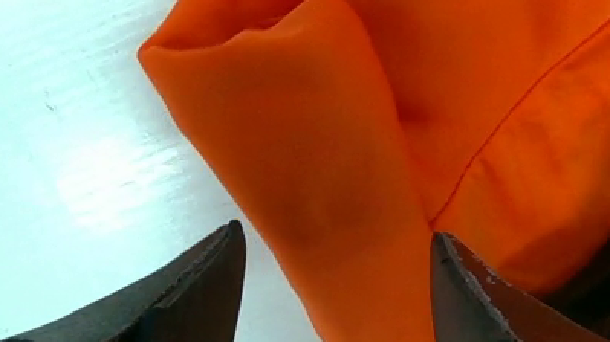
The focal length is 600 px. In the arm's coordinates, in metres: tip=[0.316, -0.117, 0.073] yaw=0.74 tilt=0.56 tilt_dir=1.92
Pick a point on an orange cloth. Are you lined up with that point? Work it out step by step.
Orange cloth: pixel (442, 45)
Going straight down, the gripper lands at: (319, 201)
Gap right in the image: about 0.043 m
Gap up in the image: about 0.040 m
Image right, in the arm's axes = (cos(yaw), sin(yaw)) = (cos(0.74), sin(0.74)) = (0.738, 0.674)
Image up, in the arm's axes = (-sin(yaw), cos(yaw)) = (-0.674, 0.738)
Move = gap right * image right + gap up * image up = 0.043 * (0.738, 0.674) + 0.040 * (-0.674, 0.738) = (0.005, 0.059) m
Goal = tip + move = (0.316, -0.117) + (0.005, 0.059) = (0.321, -0.058) m
Length of the move = sqrt(0.005^2 + 0.059^2) = 0.059 m
Lined up (within 0.02 m)? 0.059 >= 0.02, so no
